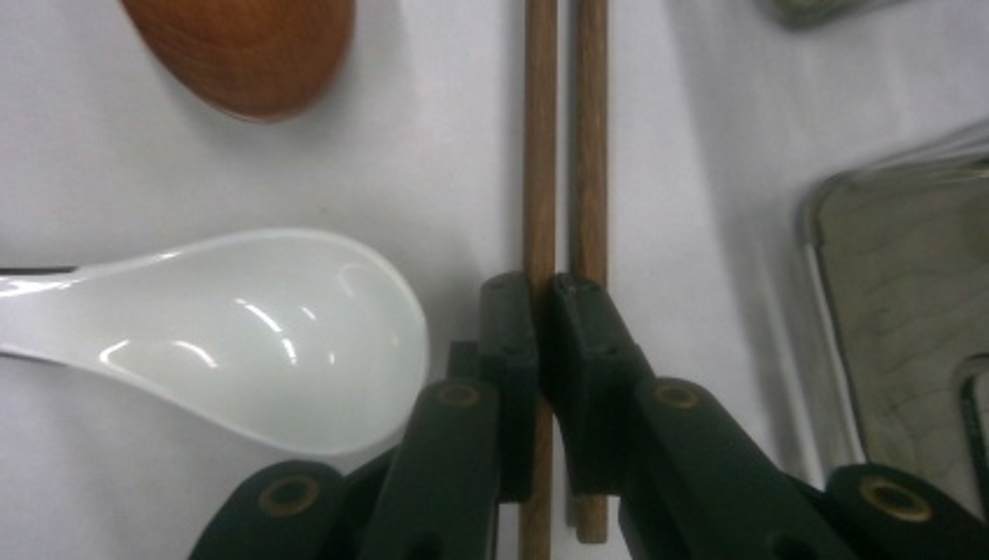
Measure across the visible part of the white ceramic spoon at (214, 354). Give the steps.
Actual size: about 3.5 cm
Opposite edges: (214, 239), (214, 421)
Apparent size = 421 - 239 = 182 px
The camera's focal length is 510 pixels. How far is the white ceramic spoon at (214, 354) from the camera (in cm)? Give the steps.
Depth = focal length * actual size / apparent size = 510 * 3.5 / 182 = 9.8 cm
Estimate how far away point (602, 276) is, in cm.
10.4
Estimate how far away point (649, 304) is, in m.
0.12
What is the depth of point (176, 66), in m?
0.09
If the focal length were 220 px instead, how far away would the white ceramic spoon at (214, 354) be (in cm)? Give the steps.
Depth = focal length * actual size / apparent size = 220 * 3.5 / 182 = 4.2 cm
